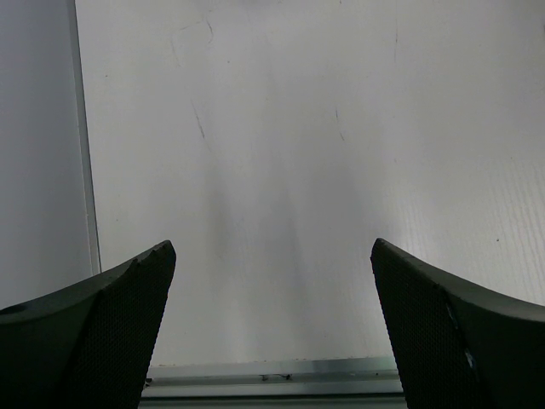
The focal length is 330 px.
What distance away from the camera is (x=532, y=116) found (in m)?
0.239

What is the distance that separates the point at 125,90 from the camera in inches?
13.06

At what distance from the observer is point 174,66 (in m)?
0.317

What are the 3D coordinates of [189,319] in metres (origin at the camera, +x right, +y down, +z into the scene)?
(-0.079, 0.103, 0.305)

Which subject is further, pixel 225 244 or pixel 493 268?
pixel 225 244

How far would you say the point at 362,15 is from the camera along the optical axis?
0.894ft

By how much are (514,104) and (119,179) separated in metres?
0.346

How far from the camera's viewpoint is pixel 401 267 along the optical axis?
4.52 inches

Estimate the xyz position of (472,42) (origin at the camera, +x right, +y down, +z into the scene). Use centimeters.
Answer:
(15.0, -12.5, 25.0)

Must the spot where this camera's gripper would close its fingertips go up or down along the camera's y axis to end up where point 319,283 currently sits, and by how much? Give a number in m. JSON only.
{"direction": "down", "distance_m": 0.045}

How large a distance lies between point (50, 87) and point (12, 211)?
0.144 meters

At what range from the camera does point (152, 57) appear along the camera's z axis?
32.4cm

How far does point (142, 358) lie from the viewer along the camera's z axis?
0.114m

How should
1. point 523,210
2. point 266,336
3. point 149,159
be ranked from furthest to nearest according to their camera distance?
point 149,159 > point 266,336 > point 523,210

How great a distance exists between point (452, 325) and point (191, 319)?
264mm

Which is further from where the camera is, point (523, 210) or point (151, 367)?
point (151, 367)

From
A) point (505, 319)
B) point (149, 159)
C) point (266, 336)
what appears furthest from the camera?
point (149, 159)

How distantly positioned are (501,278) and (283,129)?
0.669 ft

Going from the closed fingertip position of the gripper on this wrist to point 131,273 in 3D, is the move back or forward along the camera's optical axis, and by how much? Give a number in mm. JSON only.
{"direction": "back", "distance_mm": 44}

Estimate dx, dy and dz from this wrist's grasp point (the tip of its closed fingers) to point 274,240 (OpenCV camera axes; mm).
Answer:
(1, 11, 137)

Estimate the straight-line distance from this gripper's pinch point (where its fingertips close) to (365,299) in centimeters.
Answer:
14.9

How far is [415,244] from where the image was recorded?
25.7cm

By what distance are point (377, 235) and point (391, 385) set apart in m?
0.118

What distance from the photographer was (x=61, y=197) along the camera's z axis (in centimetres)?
35.3

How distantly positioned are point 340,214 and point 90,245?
0.276 meters

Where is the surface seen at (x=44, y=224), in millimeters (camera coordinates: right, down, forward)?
(-233, 17, 333)

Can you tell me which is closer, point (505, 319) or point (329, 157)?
point (505, 319)
